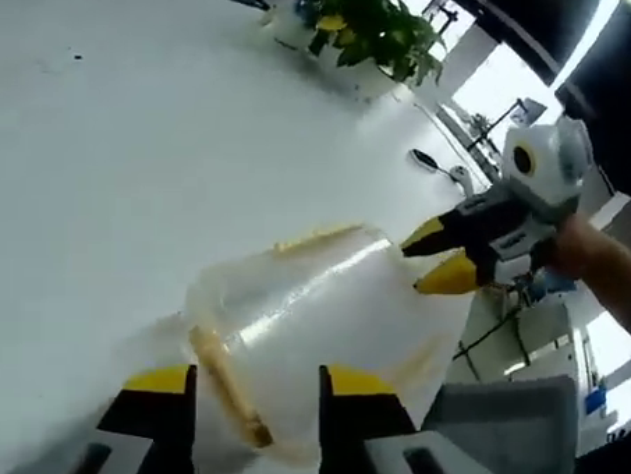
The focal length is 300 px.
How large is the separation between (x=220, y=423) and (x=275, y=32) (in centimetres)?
90.5

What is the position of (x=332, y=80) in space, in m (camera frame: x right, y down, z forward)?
(0.055, -0.387, 0.663)

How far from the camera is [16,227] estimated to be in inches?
5.05

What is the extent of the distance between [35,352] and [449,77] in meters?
5.70

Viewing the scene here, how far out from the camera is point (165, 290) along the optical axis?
0.18 m

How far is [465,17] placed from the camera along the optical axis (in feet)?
11.98

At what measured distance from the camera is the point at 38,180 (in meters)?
0.15

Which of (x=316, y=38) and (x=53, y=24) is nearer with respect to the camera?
(x=53, y=24)

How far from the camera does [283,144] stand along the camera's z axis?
1.224 feet

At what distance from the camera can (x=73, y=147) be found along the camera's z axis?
18.9 cm

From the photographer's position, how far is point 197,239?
0.22m

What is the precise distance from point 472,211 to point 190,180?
0.858 ft

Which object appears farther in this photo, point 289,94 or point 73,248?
point 289,94

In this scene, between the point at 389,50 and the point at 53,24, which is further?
the point at 389,50

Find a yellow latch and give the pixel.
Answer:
[231, 386]

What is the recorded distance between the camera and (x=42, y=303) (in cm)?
12.3

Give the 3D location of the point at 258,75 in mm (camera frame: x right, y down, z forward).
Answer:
(-93, -290, 468)

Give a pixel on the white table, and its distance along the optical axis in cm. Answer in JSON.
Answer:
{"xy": [28, 191], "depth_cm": 14.6}

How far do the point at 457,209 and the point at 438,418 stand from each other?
0.23 meters
